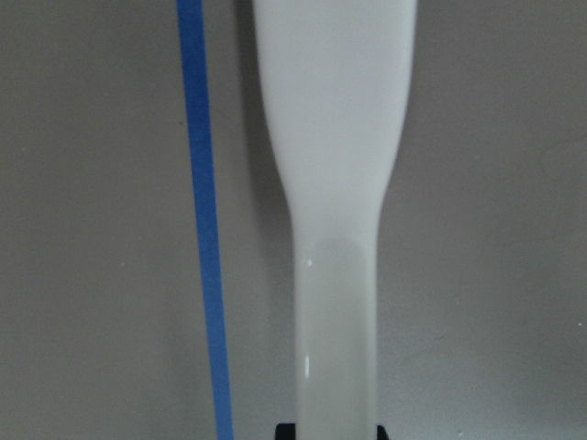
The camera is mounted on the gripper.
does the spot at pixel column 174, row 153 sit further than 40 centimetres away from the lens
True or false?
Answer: False.
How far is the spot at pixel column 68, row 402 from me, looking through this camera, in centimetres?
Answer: I'd estimate 24.8 centimetres.
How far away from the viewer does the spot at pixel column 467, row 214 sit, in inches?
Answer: Somewhere near 8.0 inches.
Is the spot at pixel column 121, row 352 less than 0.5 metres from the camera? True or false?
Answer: True.
